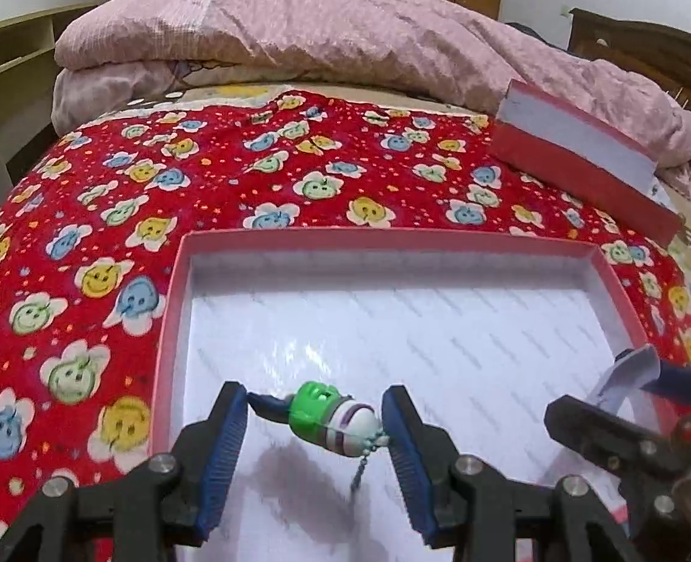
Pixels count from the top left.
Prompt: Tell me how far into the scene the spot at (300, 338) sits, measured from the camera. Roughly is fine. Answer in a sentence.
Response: In camera coordinates, the spot at (300, 338) has a depth of 7 in.

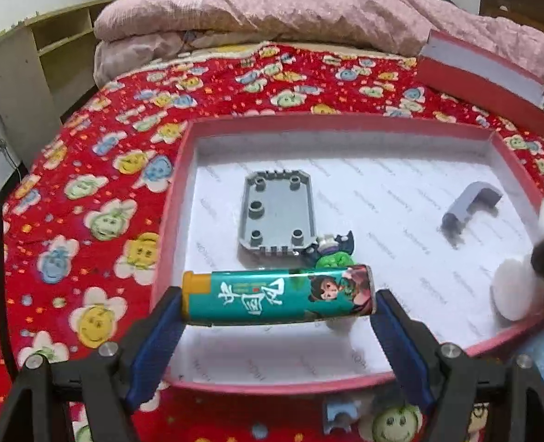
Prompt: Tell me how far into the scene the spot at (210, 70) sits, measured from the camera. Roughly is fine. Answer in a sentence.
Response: In camera coordinates, the spot at (210, 70) has a depth of 16 in.

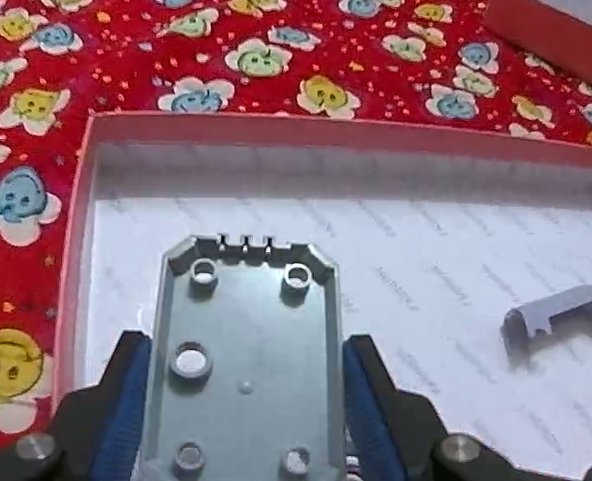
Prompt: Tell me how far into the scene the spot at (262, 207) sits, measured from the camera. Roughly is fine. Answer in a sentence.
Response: In camera coordinates, the spot at (262, 207) has a depth of 9 in.

